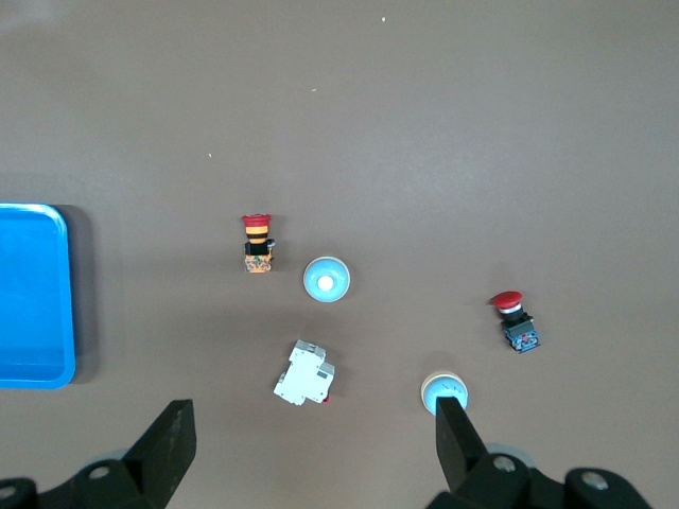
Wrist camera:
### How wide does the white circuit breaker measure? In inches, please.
2.4

